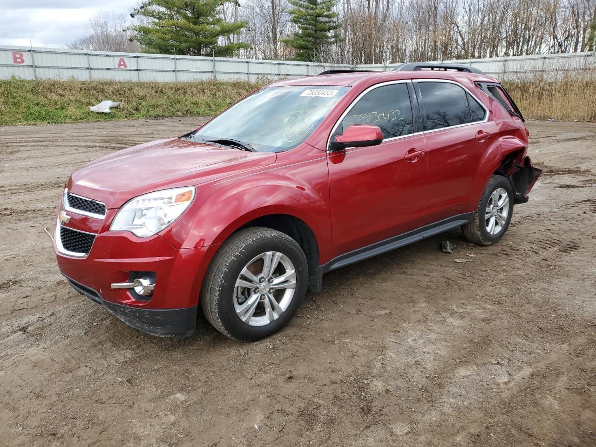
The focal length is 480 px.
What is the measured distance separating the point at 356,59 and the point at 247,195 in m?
42.0

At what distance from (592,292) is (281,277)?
275 centimetres

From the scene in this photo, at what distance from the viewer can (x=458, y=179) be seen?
180 inches

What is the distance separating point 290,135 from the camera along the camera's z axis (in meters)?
3.69

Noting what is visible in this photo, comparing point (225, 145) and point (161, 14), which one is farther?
point (161, 14)

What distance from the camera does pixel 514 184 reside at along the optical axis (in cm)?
574

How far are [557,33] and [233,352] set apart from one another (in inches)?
1578

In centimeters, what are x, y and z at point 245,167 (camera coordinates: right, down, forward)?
(-36, -38, 323)

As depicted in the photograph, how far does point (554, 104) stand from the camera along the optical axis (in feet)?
71.6

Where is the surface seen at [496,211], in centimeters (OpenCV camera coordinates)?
(219, -13, 525)

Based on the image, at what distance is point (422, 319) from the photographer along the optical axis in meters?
3.63

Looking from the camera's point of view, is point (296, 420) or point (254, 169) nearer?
point (296, 420)

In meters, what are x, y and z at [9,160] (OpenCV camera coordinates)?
(-6.49, -1.41, 10.70)

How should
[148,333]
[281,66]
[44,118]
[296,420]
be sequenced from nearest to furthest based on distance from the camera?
[296,420] → [148,333] → [44,118] → [281,66]

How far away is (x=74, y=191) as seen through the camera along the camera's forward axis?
128 inches

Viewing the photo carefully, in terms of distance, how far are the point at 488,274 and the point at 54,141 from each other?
44.4 feet

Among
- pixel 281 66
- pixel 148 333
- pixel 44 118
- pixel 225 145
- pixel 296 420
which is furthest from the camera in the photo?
pixel 281 66

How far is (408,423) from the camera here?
2504 mm

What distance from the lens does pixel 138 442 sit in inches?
94.2

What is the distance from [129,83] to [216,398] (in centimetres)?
2743

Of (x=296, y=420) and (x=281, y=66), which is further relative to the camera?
(x=281, y=66)

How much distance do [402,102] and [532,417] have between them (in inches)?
107

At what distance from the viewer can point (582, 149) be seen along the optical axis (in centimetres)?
1256
